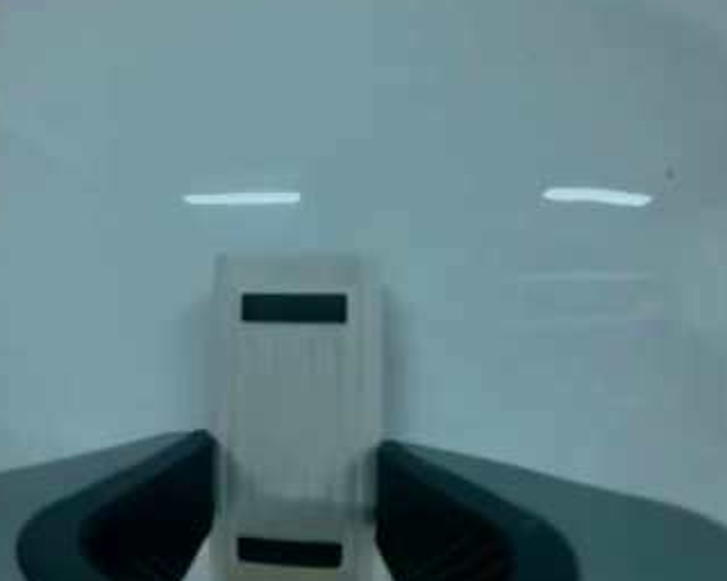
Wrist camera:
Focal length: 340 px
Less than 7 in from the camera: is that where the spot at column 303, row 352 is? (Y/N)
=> Y
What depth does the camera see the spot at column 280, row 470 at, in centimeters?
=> 9.2 cm
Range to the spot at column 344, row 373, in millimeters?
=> 98 mm
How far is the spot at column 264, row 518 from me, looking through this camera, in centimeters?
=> 9.0 cm
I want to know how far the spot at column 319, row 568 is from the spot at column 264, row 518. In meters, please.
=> 0.024 m
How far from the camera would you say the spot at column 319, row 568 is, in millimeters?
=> 91 mm
